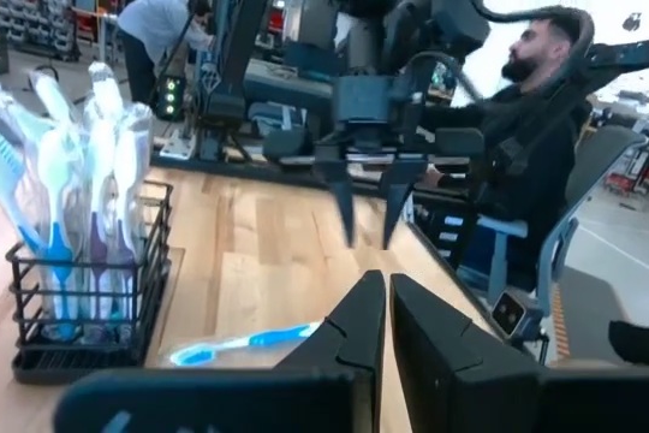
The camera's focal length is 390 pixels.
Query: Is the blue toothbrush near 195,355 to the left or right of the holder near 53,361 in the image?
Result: right
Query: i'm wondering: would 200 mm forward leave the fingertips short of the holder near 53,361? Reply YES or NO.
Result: NO
